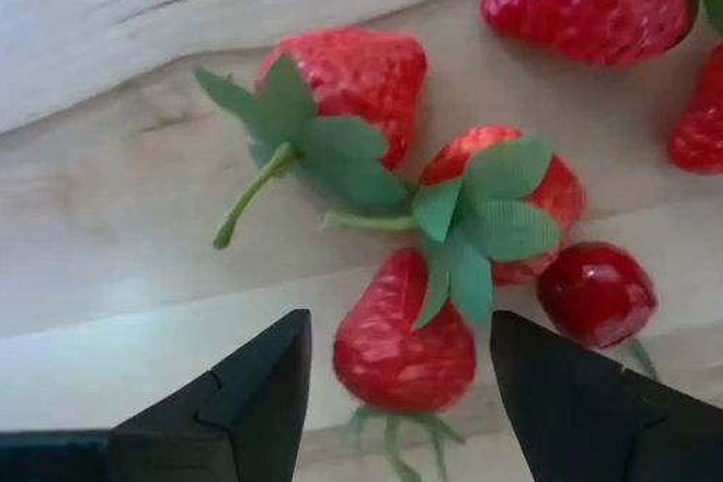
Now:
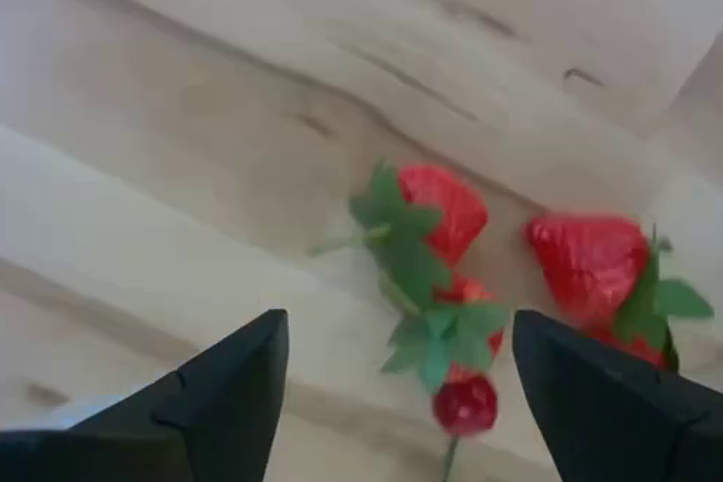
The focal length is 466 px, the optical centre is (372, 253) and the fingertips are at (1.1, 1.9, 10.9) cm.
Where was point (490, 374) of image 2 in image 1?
[594, 239]
